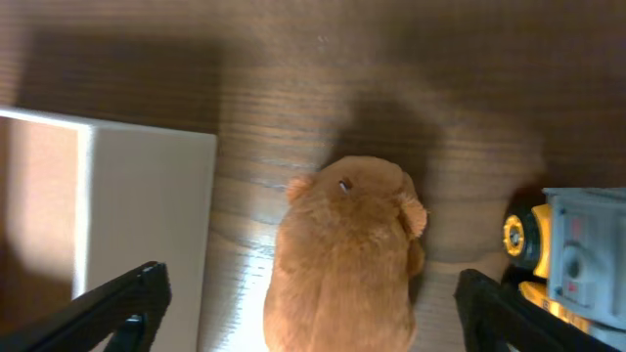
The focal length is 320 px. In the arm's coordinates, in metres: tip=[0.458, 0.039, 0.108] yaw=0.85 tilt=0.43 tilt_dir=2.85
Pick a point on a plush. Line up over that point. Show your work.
Plush: pixel (348, 258)
Going straight down, the gripper lands at: (328, 251)
Gap right in the picture: about 0.008 m
Gap up in the picture: about -0.003 m
Picture right, in the arm's axes = (cos(yaw), sin(yaw)) = (cos(0.85), sin(0.85)) = (0.660, 0.751)
Picture up, in the arm's axes = (-sin(yaw), cos(yaw)) = (-0.751, 0.660)
Move = gap right * picture right + gap up * picture up = 0.008 * (0.660, 0.751) + (-0.003) * (-0.751, 0.660) = (0.008, 0.004) m
Target = tip + move = (0.458, 0.039) + (0.008, 0.004) = (0.466, 0.043) m
Length of the move = sqrt(0.008^2 + 0.004^2) = 0.009 m
Lined up already (within 0.02 m)? 0.009 < 0.02, so yes
